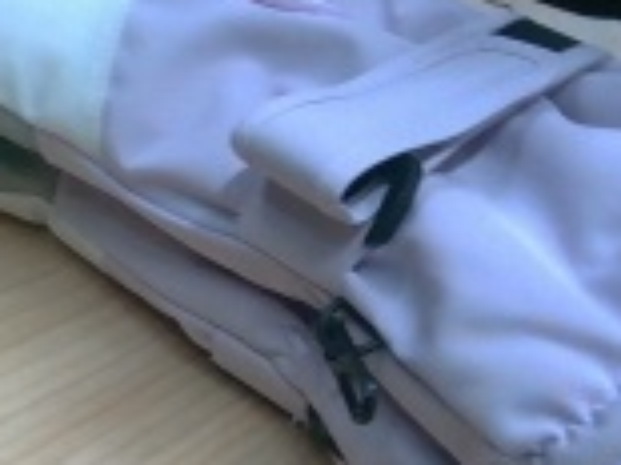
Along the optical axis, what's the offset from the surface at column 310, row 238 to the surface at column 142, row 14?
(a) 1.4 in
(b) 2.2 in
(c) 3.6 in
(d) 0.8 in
a
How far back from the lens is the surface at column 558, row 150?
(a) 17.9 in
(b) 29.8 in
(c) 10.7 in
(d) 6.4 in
d
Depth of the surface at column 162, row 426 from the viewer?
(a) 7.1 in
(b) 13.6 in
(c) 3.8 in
a
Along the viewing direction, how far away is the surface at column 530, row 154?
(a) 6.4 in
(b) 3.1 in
a
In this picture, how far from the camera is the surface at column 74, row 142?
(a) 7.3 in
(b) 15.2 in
a
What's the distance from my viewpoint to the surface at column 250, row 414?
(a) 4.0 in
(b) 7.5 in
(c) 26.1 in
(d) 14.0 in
b
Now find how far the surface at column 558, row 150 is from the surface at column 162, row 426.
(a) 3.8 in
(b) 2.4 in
a
